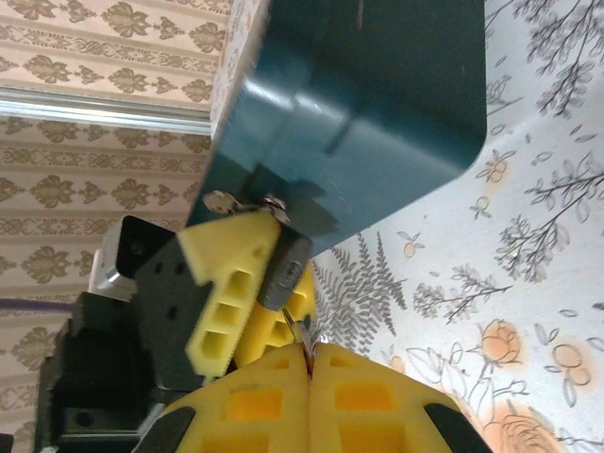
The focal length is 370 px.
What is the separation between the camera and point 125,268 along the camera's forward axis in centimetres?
19.2

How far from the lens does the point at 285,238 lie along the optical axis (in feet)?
0.480

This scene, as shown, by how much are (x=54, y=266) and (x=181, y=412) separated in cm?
72.3

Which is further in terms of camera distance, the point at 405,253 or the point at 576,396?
the point at 405,253

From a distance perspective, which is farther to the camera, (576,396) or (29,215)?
(29,215)

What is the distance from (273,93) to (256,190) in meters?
0.056

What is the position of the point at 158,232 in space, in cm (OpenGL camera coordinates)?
(-8.8, -0.4, -22.0)

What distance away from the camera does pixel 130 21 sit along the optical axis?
60.6 centimetres

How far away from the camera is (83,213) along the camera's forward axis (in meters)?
0.697

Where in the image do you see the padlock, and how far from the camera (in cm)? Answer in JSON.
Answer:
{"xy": [286, 274], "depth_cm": 14.4}

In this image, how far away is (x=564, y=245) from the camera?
125 millimetres

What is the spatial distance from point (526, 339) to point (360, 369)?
9.6cm

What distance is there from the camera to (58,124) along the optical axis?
73.7 cm

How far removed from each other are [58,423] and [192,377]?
0.143 feet

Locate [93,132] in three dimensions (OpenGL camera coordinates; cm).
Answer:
(-43.8, 19.4, -75.8)

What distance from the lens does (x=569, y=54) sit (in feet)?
0.407

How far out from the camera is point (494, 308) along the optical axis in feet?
0.496

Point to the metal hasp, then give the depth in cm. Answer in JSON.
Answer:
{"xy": [219, 201], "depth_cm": 15.4}

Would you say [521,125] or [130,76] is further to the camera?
[130,76]

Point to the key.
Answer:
[302, 331]
